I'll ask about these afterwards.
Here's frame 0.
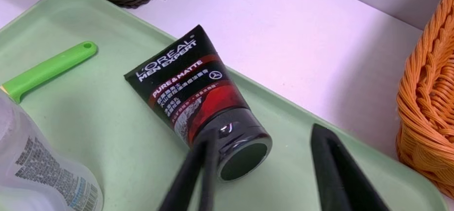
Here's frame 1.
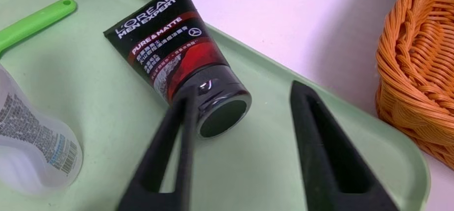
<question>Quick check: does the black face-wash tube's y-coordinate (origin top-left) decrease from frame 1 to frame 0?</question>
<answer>No</answer>
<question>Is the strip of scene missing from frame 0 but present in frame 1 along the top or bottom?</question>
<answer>Bottom</answer>
